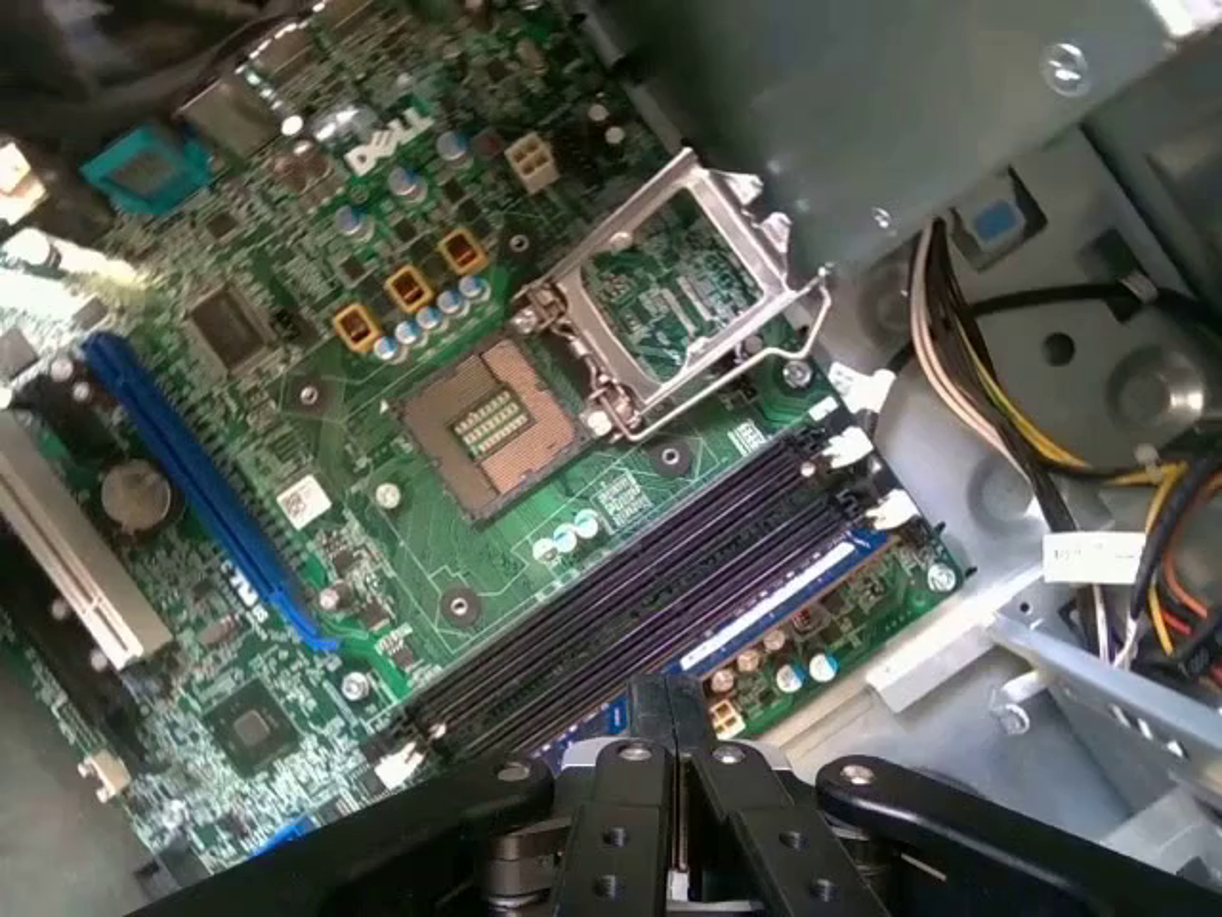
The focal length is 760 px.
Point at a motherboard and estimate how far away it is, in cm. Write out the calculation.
Location: (379, 514)
Edge pixels: (43, 699), (738, 231)
Size in pixels = sqrt((738 - 43)^2 + (699 - 231)^2) = 838 px
Actual size ≈ 24.2 cm
Distance = focal length * actual size / size in pixels = 760 * 24.2 / 838 = 21.9 cm
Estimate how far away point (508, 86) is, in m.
0.215
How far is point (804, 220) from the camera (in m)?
0.182
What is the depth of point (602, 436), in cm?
21.8
